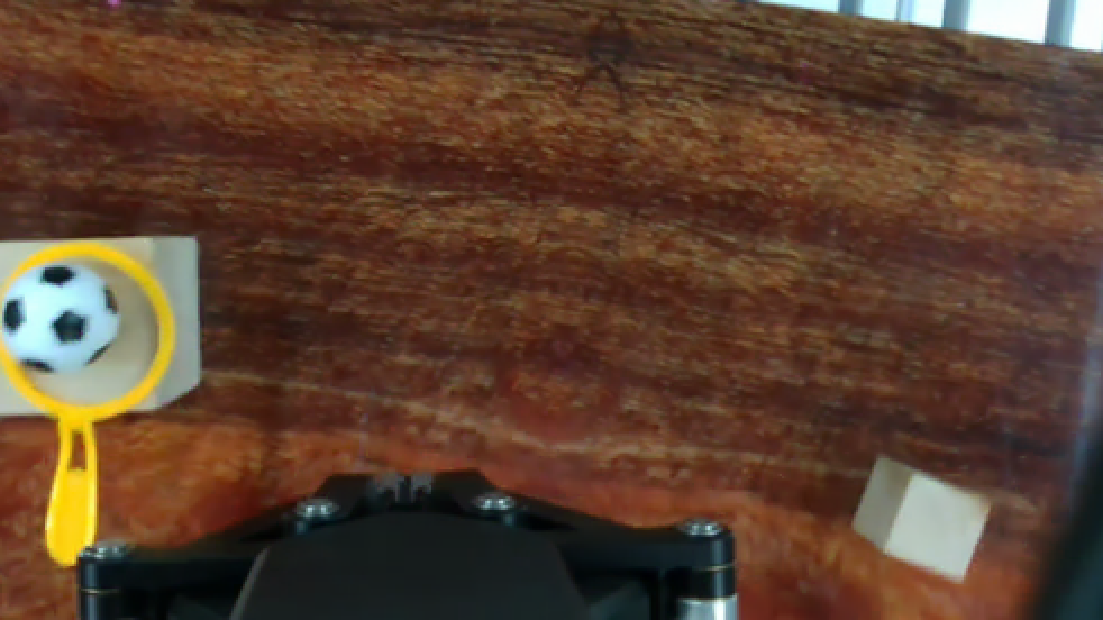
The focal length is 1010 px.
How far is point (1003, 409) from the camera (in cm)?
39.0
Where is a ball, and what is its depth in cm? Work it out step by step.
Location: (61, 313)
Edge pixels: (1, 317), (117, 317)
Apparent size = 117 - 1 = 116 px
True size ≈ 3.4 cm
Distance from the camera = focal length · true size / apparent size = 1010 · 3.4 / 116 = 29.6 cm
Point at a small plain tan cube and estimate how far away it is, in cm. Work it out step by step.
Location: (922, 517)
Edge pixels: (903, 561), (936, 479)
Apparent size = √((936 - 903)² + (561 - 479)²) = 88 px
True size ≈ 3.1 cm
Distance from the camera = focal length · true size / apparent size = 1010 · 3.1 / 88 = 35.6 cm
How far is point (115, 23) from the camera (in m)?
0.400
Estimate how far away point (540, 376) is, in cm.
39.6
